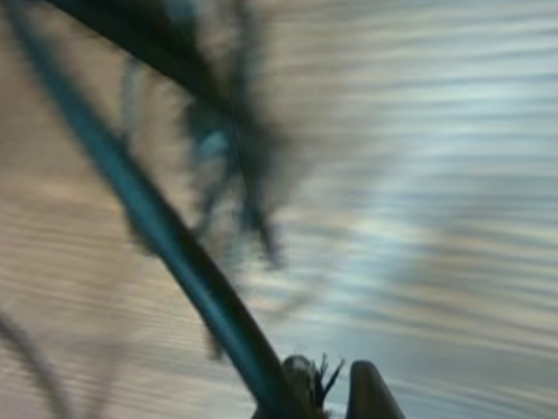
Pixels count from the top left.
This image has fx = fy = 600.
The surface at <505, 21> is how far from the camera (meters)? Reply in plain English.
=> From the viewpoint of this photo, the surface at <505, 21> is 0.245 m away.
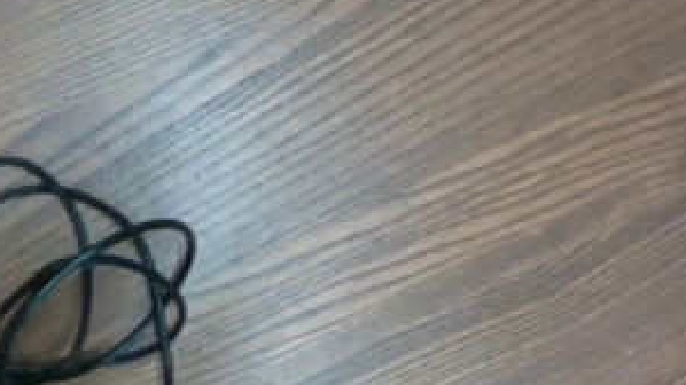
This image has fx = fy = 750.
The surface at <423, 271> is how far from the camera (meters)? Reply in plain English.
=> From the viewpoint of this photo, the surface at <423, 271> is 0.442 m away.
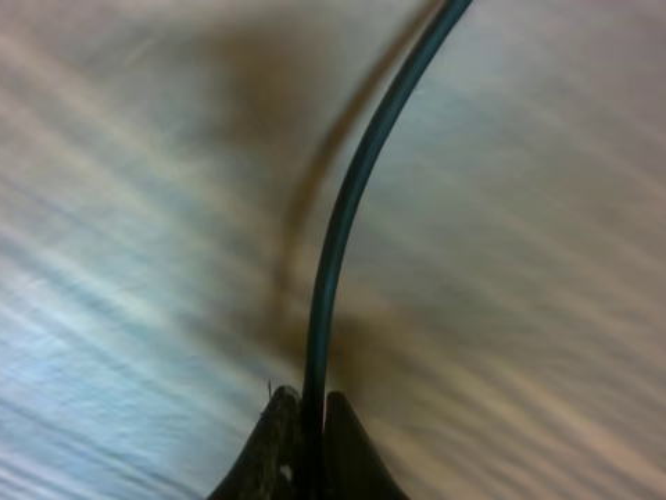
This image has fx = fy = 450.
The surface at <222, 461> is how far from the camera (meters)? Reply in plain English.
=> From the viewpoint of this photo, the surface at <222, 461> is 0.116 m away.
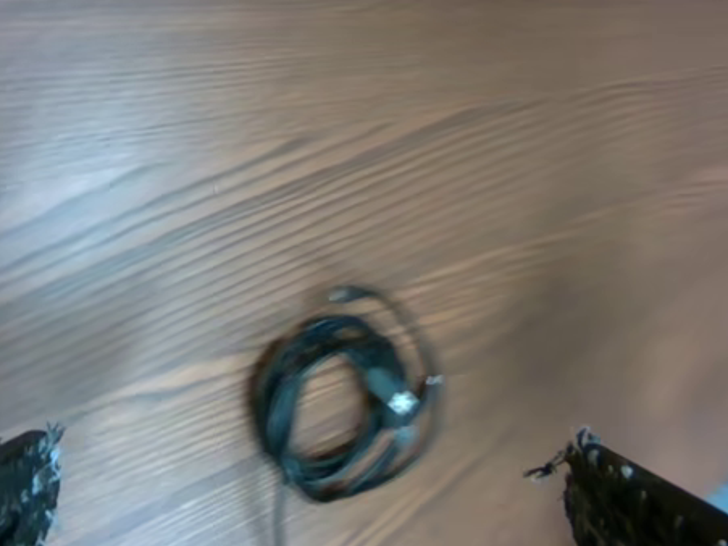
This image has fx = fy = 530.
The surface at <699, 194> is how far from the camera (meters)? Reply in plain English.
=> From the viewpoint of this photo, the surface at <699, 194> is 0.679 m away.
